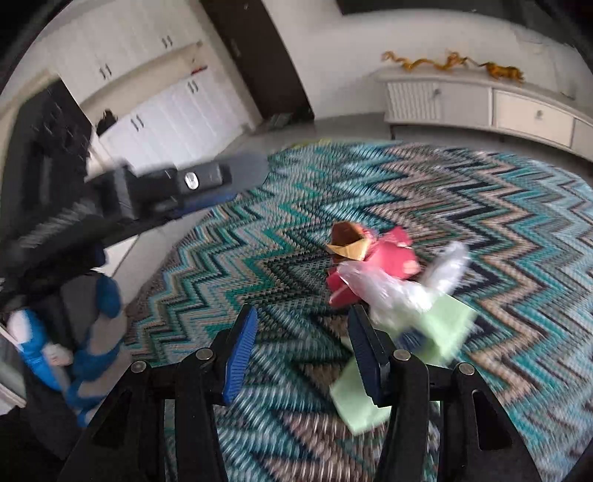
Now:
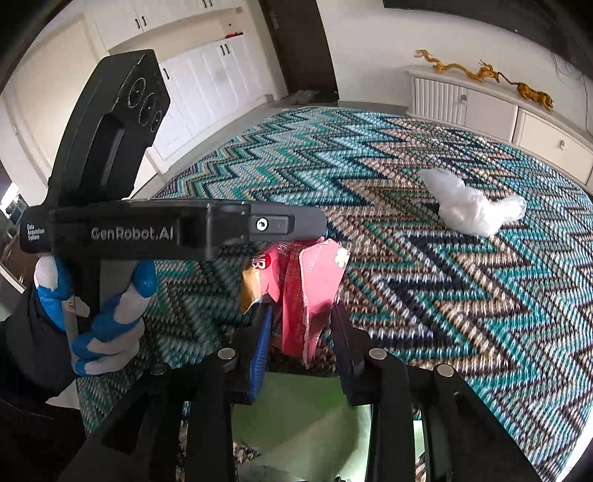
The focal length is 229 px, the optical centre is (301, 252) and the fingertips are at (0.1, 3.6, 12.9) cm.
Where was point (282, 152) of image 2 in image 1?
[286, 209]
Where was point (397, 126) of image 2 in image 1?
[396, 157]
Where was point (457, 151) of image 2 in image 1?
[462, 176]
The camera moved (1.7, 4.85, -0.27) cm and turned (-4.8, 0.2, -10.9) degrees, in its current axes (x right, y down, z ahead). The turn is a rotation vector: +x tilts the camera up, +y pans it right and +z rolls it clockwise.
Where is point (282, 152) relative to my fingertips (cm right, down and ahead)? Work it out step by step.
Match in image 1: (286, 209)
Lens distortion: too large to triangulate
Depth ≈ 26.9 cm
Right of the camera ≈ -2.4 cm
Down from the camera ≈ -12.5 cm
Offset = (right, down, depth) - fingertips = (-2.4, -12.5, 26.9) - (0.1, 3.6, 12.9) = (-2.5, -16.1, 14.0) cm
Between the fingers? no
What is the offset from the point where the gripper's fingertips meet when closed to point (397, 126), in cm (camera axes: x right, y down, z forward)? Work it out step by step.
Match in image 1: (396, 157)
Lens distortion: too large to triangulate
Depth ≈ 25.0 cm
Right of the camera ≈ 12.7 cm
Down from the camera ≈ -16.7 cm
Offset = (right, down, depth) - fingertips = (12.7, -16.7, 25.0) - (0.1, 3.6, 12.9) = (12.6, -20.3, 12.1) cm
Between the fingers? no
